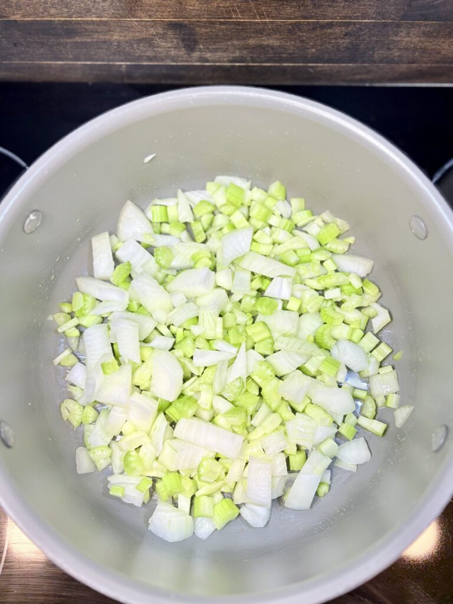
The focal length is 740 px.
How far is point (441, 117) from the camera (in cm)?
49.8
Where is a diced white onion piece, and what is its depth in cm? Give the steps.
Position in the image: (209, 436)
Edges: (176, 424), (240, 448)
Apparent span = √((240 − 176)² + (448 − 424)²) = 68 px
Actual span ≈ 4.0 cm
Distance from the camera = focal length × actual span ÷ apparent span = 740 × 4.0 ÷ 68 = 43.5 cm
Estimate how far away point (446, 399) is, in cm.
40.9
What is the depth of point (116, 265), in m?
0.482
